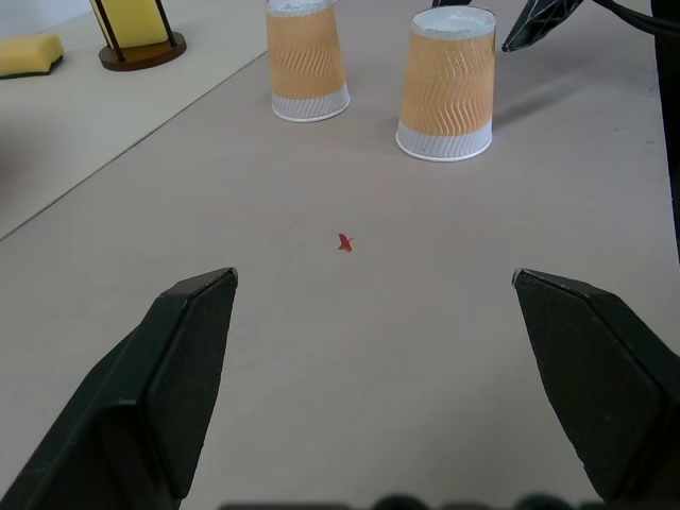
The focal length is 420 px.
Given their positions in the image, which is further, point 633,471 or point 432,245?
point 432,245

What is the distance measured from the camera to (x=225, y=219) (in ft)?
0.887

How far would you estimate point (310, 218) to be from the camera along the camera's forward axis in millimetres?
264

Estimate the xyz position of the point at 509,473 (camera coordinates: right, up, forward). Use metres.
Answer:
(0.057, -0.074, 0.143)

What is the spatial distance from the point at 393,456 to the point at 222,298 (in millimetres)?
105

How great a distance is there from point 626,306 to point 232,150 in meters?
0.303

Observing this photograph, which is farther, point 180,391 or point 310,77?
point 310,77

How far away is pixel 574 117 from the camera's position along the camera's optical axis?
321 millimetres

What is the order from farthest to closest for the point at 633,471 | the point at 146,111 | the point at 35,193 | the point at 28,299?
the point at 146,111 > the point at 35,193 > the point at 28,299 > the point at 633,471

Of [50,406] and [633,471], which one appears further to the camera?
[50,406]

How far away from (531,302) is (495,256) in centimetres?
14.0

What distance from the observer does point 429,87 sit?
0.274 meters

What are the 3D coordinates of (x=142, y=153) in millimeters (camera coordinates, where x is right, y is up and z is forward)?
(-160, 85, 338)

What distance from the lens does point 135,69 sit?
18.50 inches

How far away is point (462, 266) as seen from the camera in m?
0.225

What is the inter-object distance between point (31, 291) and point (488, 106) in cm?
31.1

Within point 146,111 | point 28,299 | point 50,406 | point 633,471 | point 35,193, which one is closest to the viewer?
point 633,471

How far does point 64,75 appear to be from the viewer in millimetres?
478

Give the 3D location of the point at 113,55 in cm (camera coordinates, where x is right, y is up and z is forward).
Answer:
(-26.3, 23.4, 48.0)

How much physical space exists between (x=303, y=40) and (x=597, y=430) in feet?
1.047

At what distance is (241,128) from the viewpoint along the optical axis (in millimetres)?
352

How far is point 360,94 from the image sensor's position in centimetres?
37.8

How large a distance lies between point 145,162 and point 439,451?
29.6cm
